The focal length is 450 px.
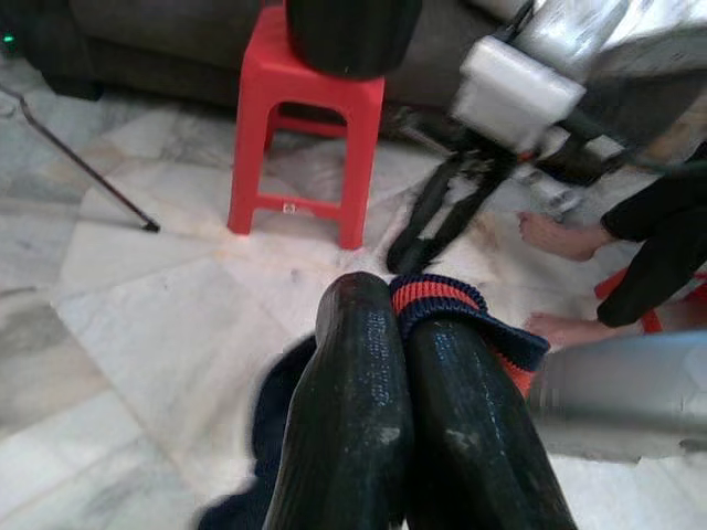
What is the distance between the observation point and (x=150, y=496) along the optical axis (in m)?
0.73

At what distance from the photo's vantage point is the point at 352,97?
0.86 meters

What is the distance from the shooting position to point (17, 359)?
81.3cm

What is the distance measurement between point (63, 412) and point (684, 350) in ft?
2.96

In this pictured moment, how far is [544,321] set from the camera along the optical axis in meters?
1.09

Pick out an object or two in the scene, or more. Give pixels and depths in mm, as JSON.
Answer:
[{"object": "red-trimmed collar", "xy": [442, 298], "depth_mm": 74}]

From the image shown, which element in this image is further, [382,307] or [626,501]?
[626,501]

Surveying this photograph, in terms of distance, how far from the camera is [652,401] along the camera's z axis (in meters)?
0.29

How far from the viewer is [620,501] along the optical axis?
0.90 m

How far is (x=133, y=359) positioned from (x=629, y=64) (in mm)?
894

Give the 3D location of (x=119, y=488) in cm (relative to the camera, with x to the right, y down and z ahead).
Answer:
(-39.2, 37.1, 72.8)

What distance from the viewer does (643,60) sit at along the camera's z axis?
0.24 metres

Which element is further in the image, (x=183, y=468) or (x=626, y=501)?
(x=626, y=501)

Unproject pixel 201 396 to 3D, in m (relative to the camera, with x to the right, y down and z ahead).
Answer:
(-0.296, 0.253, 0.841)

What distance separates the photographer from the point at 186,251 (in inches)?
40.14

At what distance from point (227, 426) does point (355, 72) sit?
69.9 cm

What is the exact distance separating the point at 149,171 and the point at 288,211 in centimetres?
40.6

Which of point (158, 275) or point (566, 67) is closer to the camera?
point (566, 67)
